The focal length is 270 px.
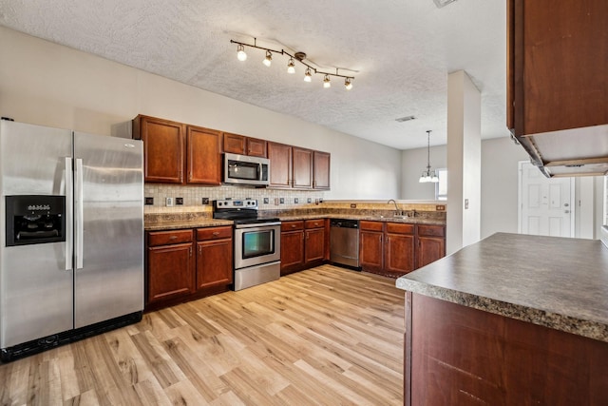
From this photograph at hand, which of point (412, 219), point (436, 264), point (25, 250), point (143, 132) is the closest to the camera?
point (436, 264)

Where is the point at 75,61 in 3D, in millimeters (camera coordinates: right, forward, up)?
(-2324, 2754, 1440)

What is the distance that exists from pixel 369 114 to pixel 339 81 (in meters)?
1.49

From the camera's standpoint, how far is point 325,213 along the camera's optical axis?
5574mm

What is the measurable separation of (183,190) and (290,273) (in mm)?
1934

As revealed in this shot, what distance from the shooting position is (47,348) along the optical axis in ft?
6.95

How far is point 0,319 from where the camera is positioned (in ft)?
6.38

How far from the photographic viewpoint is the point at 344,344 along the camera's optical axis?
7.09ft

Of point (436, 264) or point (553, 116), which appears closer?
point (553, 116)

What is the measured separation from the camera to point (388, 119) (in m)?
5.09

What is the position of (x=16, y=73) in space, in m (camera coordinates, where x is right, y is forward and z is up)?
(-2.63, 2.47, 1.18)

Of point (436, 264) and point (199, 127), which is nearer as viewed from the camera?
point (436, 264)

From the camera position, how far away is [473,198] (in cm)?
347

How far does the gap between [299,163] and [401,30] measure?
2610 mm

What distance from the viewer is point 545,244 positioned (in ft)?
5.06

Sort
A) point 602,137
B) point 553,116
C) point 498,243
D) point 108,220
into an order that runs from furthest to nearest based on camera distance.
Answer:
point 108,220 > point 498,243 > point 602,137 > point 553,116

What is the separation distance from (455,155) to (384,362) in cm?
244

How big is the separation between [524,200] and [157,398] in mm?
7337

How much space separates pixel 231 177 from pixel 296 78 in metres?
1.53

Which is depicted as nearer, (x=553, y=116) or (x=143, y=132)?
(x=553, y=116)

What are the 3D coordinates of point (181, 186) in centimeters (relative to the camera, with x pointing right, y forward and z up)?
(-158, 351, 21)

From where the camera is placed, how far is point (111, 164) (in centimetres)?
241

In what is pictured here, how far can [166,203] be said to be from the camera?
3377 millimetres
